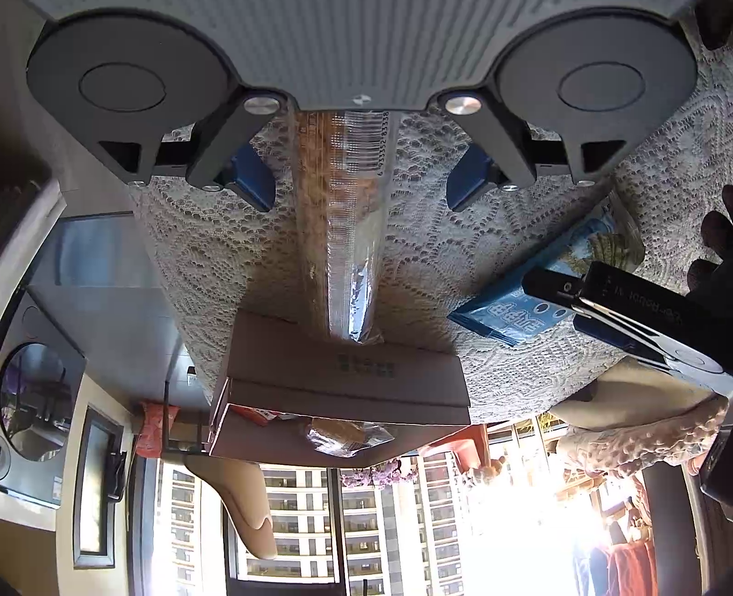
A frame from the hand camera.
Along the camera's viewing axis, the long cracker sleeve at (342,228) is 13.0 centimeters out.
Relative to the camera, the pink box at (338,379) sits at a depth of 23.2 centimeters.
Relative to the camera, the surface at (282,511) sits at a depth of 186.3 centimeters.
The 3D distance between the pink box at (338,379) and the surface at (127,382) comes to 192.7 centimeters.
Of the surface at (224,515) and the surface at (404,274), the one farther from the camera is the surface at (224,515).
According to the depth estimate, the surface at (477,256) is 20.6 centimeters from the camera.
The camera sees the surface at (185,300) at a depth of 21.9 centimeters.
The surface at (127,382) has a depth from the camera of 155.6 centimeters.
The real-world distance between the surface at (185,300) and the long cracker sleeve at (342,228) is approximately 15.1 centimeters.
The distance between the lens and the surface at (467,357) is 31.5 centimeters.
